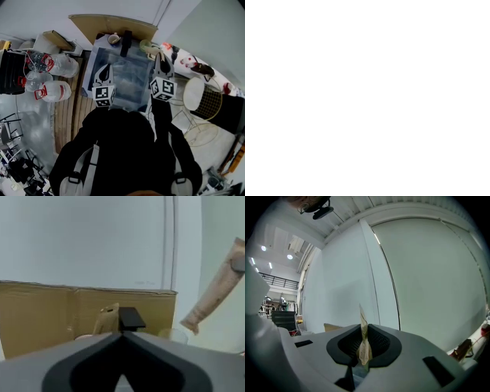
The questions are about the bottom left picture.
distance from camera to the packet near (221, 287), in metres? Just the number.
0.23
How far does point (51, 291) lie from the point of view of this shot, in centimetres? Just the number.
41
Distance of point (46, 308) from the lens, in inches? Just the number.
16
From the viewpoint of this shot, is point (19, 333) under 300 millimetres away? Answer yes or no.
No.
